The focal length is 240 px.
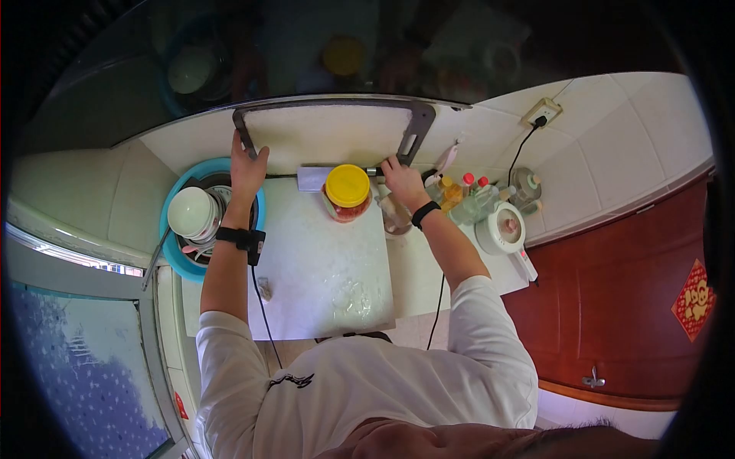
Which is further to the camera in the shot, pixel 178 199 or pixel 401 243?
pixel 401 243

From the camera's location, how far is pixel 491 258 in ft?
2.574

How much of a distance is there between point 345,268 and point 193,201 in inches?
16.17

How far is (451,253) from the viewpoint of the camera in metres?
0.429

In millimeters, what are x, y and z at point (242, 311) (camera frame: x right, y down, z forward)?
(-199, 128, 335)

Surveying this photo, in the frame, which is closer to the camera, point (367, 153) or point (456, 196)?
point (367, 153)

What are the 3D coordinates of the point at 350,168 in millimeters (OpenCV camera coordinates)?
(-27, -133, 471)

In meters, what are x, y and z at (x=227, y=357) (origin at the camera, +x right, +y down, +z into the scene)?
(-0.173, 0.158, 0.233)

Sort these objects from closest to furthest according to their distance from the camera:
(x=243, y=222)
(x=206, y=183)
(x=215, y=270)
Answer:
(x=215, y=270) < (x=243, y=222) < (x=206, y=183)

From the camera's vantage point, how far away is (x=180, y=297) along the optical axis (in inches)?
19.99

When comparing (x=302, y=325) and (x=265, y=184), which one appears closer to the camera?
(x=302, y=325)

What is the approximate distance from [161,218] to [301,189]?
0.407 meters

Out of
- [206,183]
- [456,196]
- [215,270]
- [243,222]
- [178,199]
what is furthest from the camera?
[456,196]

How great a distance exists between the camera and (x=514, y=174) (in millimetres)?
704

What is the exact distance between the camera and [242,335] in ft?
0.926

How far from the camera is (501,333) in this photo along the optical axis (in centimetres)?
26.7

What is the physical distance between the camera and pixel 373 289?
58.6cm

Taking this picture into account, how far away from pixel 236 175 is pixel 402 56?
467mm

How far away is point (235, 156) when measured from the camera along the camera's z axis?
38.3 cm

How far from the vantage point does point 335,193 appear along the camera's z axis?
1.576 ft

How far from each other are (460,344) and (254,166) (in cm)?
45.7

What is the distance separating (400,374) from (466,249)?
10.09 inches

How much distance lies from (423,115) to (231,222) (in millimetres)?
422
